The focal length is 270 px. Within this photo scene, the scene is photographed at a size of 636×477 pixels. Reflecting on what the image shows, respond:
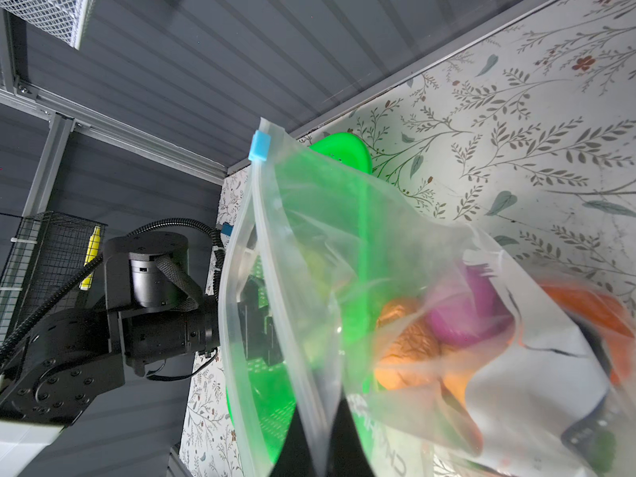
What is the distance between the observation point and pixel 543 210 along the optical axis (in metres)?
0.26

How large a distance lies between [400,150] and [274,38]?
9.96 inches

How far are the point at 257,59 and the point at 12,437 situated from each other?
20.19 inches

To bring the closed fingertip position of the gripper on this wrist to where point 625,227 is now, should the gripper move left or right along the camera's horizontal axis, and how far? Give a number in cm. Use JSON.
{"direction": "right", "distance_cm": 25.4}

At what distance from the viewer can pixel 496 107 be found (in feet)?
1.00

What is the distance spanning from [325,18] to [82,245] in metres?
0.65

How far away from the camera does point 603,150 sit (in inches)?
9.18

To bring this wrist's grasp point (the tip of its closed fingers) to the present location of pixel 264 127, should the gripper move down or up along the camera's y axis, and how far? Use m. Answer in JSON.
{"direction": "up", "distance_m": 0.104}

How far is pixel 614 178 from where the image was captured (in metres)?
0.23

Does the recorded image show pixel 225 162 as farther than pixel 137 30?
Yes

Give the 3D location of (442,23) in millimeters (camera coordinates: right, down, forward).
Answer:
(173, -279, 361)

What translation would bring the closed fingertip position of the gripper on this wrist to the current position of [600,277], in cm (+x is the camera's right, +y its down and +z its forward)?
(23.7, -1.8, 12.6)

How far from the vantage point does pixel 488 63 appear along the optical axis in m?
0.32

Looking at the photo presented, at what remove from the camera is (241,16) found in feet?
1.25

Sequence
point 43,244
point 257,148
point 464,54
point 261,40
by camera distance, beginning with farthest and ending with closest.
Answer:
1. point 43,244
2. point 261,40
3. point 464,54
4. point 257,148

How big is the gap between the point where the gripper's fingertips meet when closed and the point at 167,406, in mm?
835

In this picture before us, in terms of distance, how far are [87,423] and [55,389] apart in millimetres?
560

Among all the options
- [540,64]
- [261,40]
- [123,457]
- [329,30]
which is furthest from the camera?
[123,457]

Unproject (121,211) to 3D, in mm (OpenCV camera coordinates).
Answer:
(-497, -64, 688)

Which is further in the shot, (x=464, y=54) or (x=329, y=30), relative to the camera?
(x=329, y=30)

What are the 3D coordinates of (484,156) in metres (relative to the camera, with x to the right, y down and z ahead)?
(0.193, -0.090, 0.304)

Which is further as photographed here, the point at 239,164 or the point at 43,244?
the point at 239,164

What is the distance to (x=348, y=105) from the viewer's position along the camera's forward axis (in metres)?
0.50

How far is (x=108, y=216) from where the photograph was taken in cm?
66.7

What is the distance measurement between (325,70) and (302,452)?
513 millimetres

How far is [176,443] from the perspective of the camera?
72.8 cm

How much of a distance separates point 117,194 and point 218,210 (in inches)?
10.28
